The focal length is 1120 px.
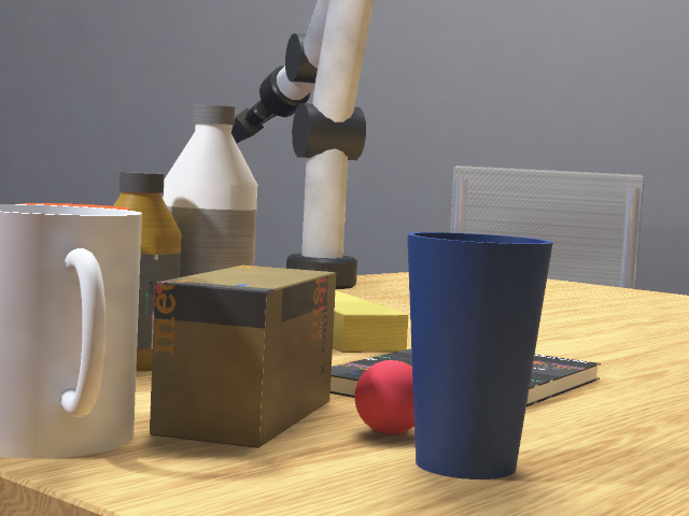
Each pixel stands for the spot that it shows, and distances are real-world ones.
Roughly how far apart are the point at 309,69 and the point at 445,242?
1.006 metres

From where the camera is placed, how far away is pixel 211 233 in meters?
0.786

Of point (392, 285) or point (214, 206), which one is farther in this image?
point (392, 285)

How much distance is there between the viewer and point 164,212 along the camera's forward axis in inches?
29.74

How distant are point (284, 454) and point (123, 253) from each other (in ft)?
0.415

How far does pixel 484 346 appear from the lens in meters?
0.513

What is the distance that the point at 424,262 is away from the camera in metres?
0.520

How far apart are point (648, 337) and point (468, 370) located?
0.568 meters

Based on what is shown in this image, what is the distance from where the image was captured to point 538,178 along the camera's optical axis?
2.485 m

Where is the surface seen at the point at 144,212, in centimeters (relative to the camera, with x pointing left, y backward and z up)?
(13.3, -74.6, 3.0)

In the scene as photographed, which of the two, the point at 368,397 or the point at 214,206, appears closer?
the point at 368,397

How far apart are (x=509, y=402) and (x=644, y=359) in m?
0.415

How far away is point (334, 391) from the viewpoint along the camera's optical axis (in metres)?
0.706

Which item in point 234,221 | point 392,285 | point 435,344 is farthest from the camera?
point 392,285

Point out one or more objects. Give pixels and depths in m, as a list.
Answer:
- mug (42, 329): 0.518 m
- cup (473, 347): 0.513 m
- ball (387, 397): 0.586 m
- box (240, 353): 0.560 m

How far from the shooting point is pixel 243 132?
1605 millimetres

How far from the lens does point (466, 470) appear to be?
523 millimetres

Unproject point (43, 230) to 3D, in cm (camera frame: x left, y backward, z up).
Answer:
(13.8, -51.4, 1.3)
